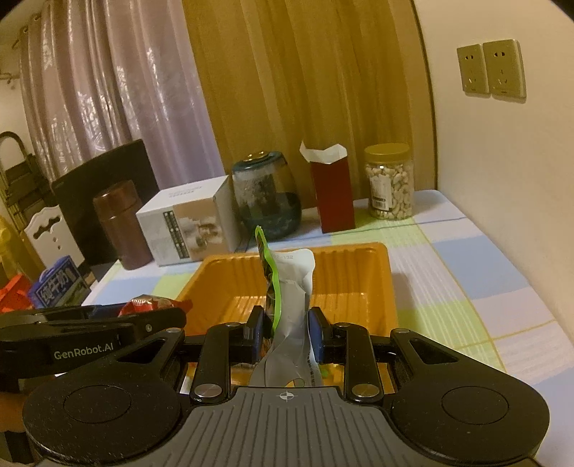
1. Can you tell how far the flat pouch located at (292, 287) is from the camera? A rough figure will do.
14 centimeters
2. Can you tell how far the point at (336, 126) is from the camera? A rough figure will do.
53 centimeters
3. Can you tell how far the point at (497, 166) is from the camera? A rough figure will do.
32 centimeters
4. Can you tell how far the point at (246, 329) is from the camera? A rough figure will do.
10 centimeters
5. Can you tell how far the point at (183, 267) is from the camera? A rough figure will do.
52 centimeters
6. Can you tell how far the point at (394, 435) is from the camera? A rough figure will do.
4 centimeters
